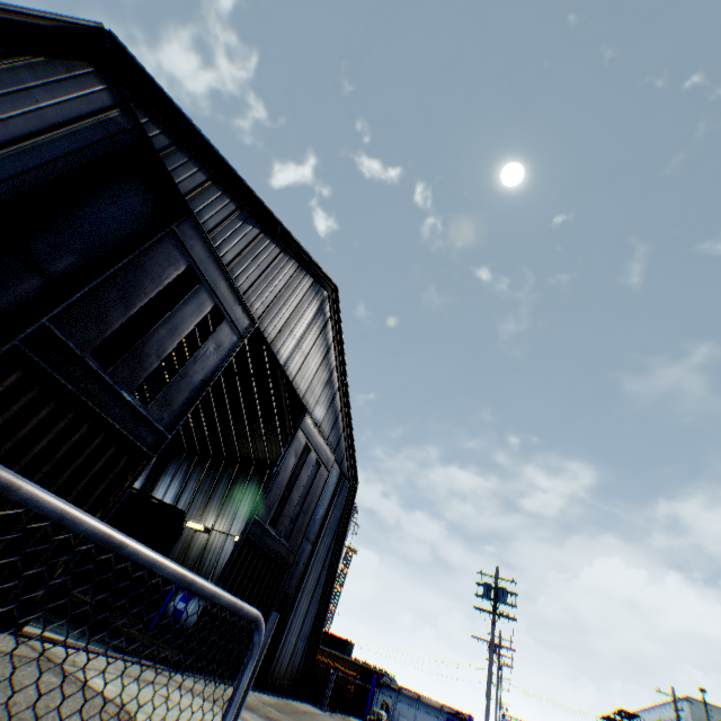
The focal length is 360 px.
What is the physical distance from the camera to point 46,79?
8.05 metres

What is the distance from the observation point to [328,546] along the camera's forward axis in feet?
69.6

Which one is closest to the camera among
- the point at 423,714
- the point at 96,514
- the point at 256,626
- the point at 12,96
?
the point at 256,626

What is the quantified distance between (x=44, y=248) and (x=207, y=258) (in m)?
4.37

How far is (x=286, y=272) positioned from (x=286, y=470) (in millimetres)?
9150

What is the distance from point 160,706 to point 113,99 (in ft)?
45.9

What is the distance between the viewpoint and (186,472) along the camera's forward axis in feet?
95.7

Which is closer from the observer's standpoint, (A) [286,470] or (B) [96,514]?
(B) [96,514]

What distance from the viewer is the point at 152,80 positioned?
32.5 ft

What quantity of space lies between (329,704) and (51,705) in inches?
1108

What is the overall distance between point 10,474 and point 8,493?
7cm

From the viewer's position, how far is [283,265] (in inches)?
638

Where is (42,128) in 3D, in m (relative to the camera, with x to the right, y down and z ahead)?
(-7.08, -5.15, 8.02)

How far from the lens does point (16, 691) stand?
125cm

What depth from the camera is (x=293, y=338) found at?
17.1m

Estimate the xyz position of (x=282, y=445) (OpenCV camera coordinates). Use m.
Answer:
(-5.58, 6.06, 25.69)

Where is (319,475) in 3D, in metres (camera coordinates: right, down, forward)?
(-2.23, 6.27, 19.56)

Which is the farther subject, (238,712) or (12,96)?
(12,96)

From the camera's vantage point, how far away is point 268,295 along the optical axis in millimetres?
15359

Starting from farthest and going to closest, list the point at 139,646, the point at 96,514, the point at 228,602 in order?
the point at 139,646 → the point at 96,514 → the point at 228,602

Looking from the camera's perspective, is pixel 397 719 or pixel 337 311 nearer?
pixel 337 311

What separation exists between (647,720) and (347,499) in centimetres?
4556

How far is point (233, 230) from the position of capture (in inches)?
527
